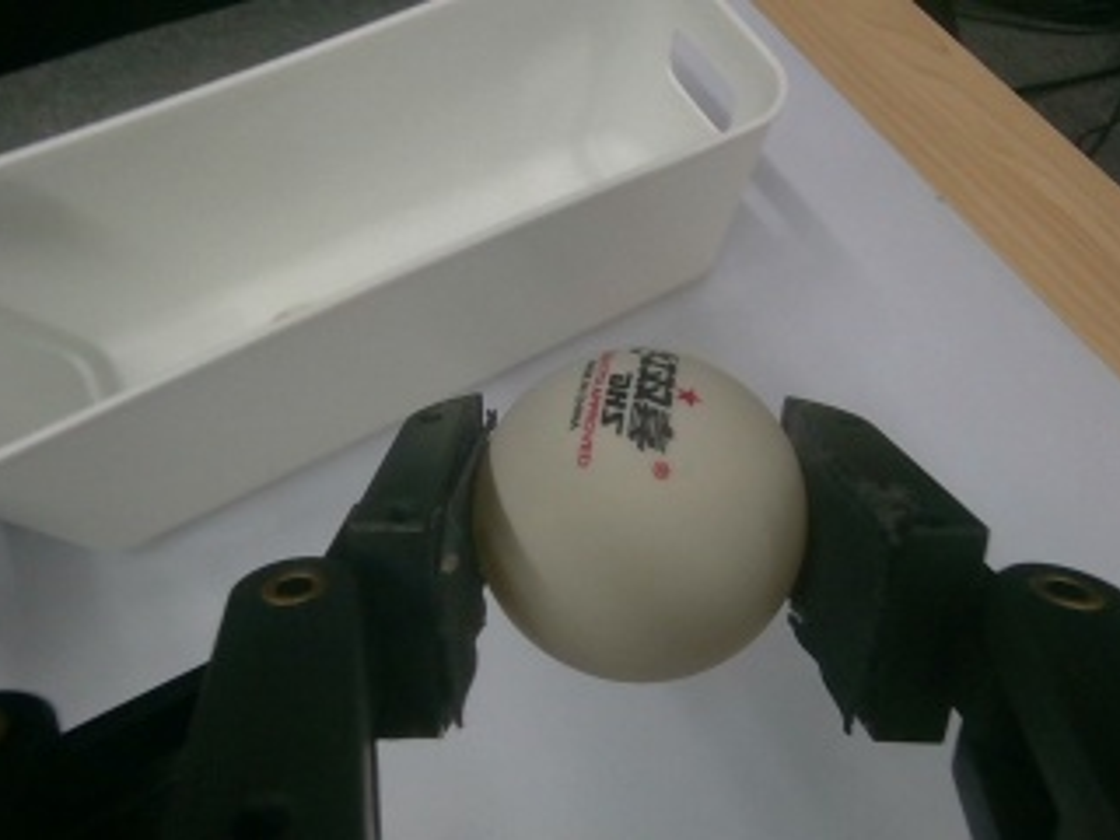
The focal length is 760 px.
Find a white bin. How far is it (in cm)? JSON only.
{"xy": [285, 253], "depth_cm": 30.9}
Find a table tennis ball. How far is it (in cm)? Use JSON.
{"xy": [673, 530], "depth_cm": 6.9}
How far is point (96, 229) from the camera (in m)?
0.257
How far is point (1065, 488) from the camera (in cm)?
28.2
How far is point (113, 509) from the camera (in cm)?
23.5
